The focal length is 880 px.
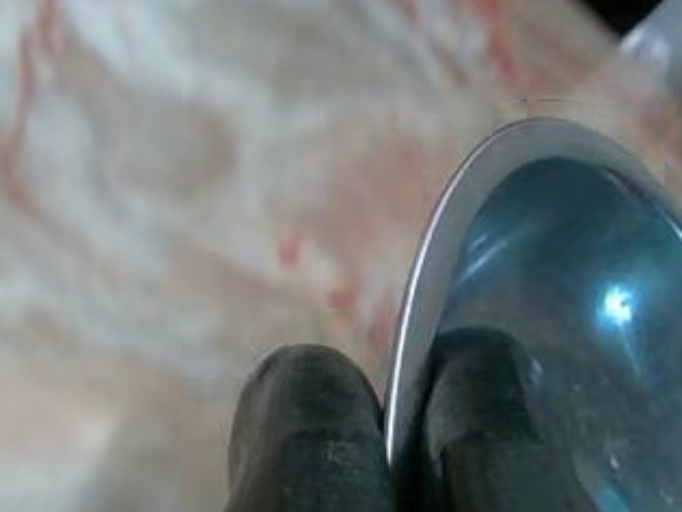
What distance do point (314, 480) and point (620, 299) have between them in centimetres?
14.4

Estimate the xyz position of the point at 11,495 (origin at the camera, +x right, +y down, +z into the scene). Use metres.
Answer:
(-0.065, 0.047, 0.168)

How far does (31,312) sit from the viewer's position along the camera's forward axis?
202mm

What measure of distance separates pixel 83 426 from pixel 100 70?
133 mm

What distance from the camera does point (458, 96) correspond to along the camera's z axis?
46.3 cm

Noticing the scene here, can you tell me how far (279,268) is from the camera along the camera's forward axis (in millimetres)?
272

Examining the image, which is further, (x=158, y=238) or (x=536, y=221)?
(x=158, y=238)

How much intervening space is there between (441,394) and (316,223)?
0.214 meters

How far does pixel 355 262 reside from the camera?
0.300 m

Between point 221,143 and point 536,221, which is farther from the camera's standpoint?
point 221,143

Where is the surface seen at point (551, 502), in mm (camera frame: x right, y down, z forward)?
(17, 19, 67)

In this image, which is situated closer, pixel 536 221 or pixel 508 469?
pixel 508 469

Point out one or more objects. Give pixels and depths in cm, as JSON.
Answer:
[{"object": "bowl", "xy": [665, 476], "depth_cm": 20.1}]

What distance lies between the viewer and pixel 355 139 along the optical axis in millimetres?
359

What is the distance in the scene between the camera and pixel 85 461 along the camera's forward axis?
0.184 m

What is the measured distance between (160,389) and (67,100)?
100 millimetres

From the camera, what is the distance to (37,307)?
8.01 inches

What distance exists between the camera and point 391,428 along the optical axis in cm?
8.8
